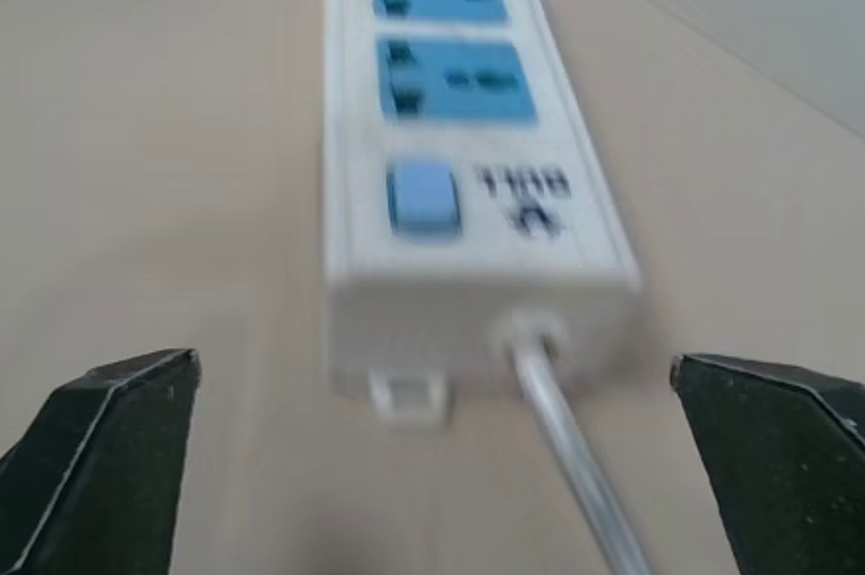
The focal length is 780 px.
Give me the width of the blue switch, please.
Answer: Looks like 13 millimeters.
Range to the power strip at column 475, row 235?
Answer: That's 147 millimeters.
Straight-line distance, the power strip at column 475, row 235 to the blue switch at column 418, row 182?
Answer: Roughly 16 millimeters.
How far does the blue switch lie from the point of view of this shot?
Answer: The blue switch sits about 151 millimeters away.
